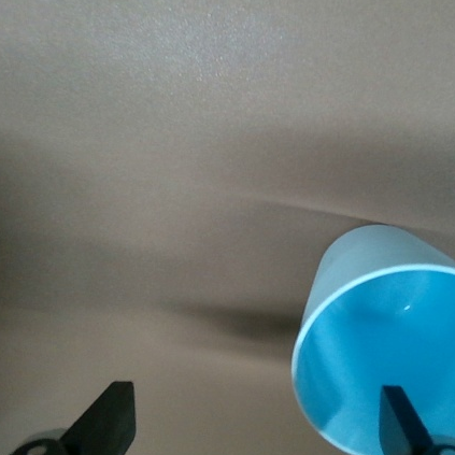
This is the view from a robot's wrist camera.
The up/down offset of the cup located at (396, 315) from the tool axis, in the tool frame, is 2.3 cm up.
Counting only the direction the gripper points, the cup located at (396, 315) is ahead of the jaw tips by 5.4 cm.
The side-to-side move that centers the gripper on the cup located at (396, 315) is 6.8 cm right.
